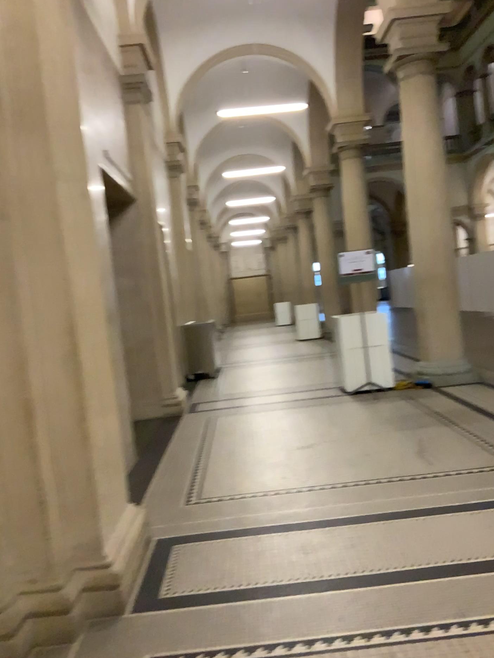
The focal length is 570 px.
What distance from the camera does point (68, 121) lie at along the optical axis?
2896 millimetres

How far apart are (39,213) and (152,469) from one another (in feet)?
9.01

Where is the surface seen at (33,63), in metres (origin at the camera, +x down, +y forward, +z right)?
(-1.25, 2.66, -1.00)

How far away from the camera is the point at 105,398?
305 cm

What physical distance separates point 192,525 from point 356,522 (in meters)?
1.00

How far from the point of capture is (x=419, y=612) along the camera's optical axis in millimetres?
2371

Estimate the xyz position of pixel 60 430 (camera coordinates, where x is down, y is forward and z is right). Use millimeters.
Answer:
(471, 2641, -869)

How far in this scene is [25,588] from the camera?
8.01 ft

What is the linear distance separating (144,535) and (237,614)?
1.13 meters

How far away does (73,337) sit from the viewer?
2677 mm

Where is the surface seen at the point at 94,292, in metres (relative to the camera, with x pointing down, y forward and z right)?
(-0.19, 2.97, -0.80)

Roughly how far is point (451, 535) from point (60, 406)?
2.12 m

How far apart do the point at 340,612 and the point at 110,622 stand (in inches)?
40.7

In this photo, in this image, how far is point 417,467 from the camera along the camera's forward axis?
4135mm

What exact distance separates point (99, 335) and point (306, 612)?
66.8 inches

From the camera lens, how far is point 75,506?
8.90 feet

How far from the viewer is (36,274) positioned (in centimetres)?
260

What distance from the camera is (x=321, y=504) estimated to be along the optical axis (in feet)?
12.0
